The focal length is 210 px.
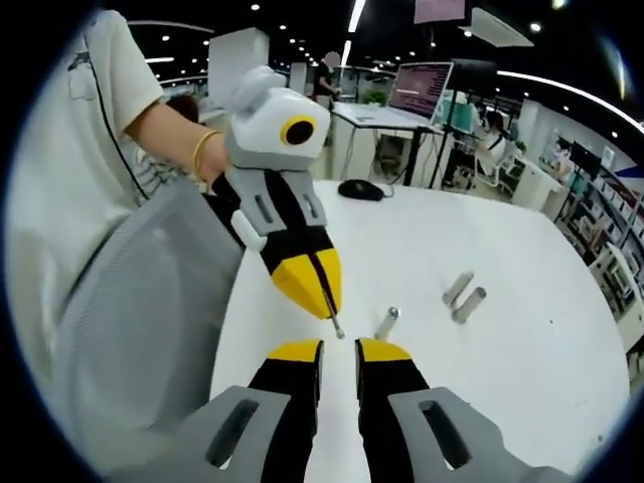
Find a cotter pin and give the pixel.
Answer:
(336, 325)

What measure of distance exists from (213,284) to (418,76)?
85.3 centimetres

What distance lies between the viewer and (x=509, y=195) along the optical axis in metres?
2.60

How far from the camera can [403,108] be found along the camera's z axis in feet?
2.11

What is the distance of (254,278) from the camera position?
30.0cm

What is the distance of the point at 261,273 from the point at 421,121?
0.63m

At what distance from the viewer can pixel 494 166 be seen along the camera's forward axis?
64.36 inches

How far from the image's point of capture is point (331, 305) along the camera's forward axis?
0.14 metres

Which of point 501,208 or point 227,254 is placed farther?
point 501,208

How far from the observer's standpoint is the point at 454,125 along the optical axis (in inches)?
54.82

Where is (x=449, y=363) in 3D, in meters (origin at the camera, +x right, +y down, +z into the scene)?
(0.148, 0.150, 0.212)

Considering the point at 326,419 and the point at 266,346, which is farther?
the point at 266,346

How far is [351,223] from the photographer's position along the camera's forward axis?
0.42 m

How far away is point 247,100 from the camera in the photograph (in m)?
0.12

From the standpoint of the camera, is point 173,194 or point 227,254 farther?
point 227,254

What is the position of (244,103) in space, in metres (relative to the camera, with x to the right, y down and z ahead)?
(-0.065, -0.104, 0.120)

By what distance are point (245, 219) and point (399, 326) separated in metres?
0.23

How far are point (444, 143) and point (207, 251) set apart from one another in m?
2.01
